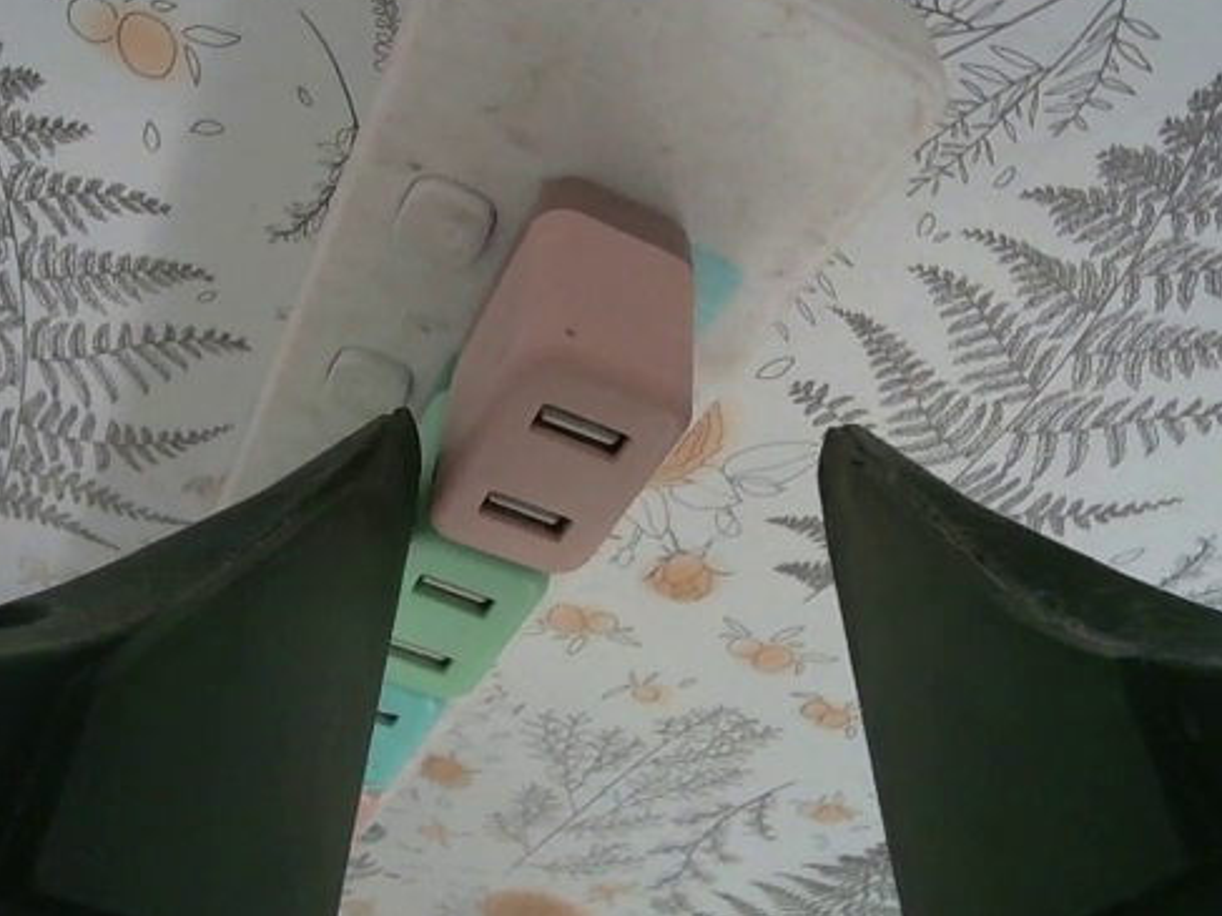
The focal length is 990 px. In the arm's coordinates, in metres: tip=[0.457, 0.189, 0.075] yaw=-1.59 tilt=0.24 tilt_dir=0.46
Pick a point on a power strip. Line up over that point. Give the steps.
Power strip: pixel (608, 36)
Going straight down, the gripper lands at: (615, 446)
Gap right in the image ≈ -0.005 m
Gap up in the image ≈ 0.051 m
Image right, in the arm's axes = (cos(yaw), sin(yaw)) = (cos(-1.59), sin(-1.59)) = (-0.019, -1.000)
Image up, in the arm's axes = (-sin(yaw), cos(yaw)) = (1.000, -0.019)
Move = gap right · image right + gap up · image up = -0.005 · (-0.019, -1.000) + 0.051 · (1.000, -0.019) = (0.051, 0.004) m
Target = tip + move = (0.457, 0.189) + (0.051, 0.004) = (0.508, 0.193) m
Distance to move = √(0.051² + 0.004²) = 0.051 m
Already lined up (within 0.02 m)? 0.051 ≥ 0.02, so no
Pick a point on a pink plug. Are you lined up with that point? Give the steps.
Pink plug: pixel (575, 375)
Going straight down, the gripper lands at: (615, 446)
Gap right in the image ≈ -0.003 m
Gap up in the image ≈ 0.025 m
Image right, in the arm's axes = (cos(yaw), sin(yaw)) = (cos(-1.59), sin(-1.59)) = (-0.019, -1.000)
Image up, in the arm's axes = (-sin(yaw), cos(yaw)) = (1.000, -0.019)
Move = gap right · image right + gap up · image up = -0.003 · (-0.019, -1.000) + 0.025 · (1.000, -0.019) = (0.025, 0.003) m
Target = tip + move = (0.457, 0.189) + (0.025, 0.003) = (0.482, 0.192) m
Distance to move = √(0.025² + 0.003²) = 0.025 m
Lined up (within 0.02 m)? 0.025 ≥ 0.02, so no
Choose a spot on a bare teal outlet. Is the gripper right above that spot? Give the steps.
Bare teal outlet: pixel (407, 713)
Going straight down, the gripper lands at: (615, 446)
Gap right in the image ≈ -0.036 m
Gap up in the image ≈ -0.058 m
Image right, in the arm's axes = (cos(yaw), sin(yaw)) = (cos(-1.59), sin(-1.59)) = (-0.019, -1.000)
Image up, in the arm's axes = (-sin(yaw), cos(yaw)) = (1.000, -0.019)
Move = gap right · image right + gap up · image up = -0.036 · (-0.019, -1.000) + (-0.058) · (1.000, -0.019) = (-0.057, 0.037) m
Target = tip + move = (0.457, 0.189) + (-0.057, 0.037) = (0.400, 0.226) m
Distance to move = √((-0.057)² + 0.037²) = 0.068 m
Lined up (within 0.02 m)? 0.068 ≥ 0.02, so no
